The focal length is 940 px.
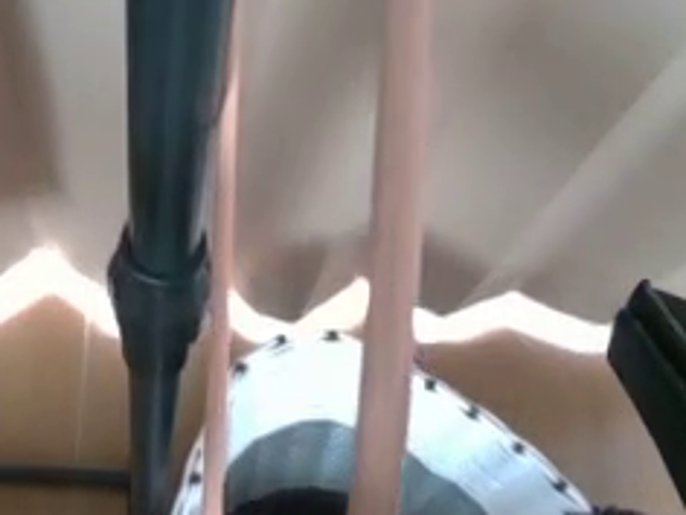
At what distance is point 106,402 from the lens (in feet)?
3.283

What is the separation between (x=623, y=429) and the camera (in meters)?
1.214

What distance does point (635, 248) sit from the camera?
103.4 cm

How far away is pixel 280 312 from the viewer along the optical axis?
1.123m

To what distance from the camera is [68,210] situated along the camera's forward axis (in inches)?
34.72

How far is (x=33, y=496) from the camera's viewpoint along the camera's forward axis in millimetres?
949

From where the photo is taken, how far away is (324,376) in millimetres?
769
